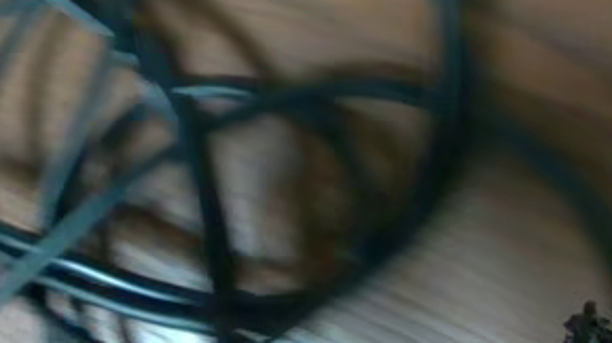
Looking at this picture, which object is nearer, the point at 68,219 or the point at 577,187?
the point at 577,187

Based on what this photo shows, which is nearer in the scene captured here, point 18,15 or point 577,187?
point 577,187

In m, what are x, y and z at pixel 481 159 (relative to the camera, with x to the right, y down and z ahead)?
(0.034, -0.002, 0.144)

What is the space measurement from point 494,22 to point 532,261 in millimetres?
47

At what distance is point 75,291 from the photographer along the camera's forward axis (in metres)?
0.159

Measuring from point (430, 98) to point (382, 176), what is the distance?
0.062ft

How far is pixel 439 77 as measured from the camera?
144 mm

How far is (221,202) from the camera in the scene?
15.6cm

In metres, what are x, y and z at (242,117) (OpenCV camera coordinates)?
(-0.015, -0.012, 0.157)

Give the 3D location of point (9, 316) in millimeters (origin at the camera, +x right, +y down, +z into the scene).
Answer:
(-78, 39, 173)

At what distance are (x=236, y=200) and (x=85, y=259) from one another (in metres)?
0.040

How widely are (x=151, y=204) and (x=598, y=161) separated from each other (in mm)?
95

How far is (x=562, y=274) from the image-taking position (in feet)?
0.458

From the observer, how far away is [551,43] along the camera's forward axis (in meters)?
0.141

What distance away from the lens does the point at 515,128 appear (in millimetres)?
142

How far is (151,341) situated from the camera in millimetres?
162

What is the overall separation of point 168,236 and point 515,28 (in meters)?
0.087

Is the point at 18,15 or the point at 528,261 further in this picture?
the point at 18,15

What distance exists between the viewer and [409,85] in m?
0.147

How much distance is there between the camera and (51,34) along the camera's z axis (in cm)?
17.2

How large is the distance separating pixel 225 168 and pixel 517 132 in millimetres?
62
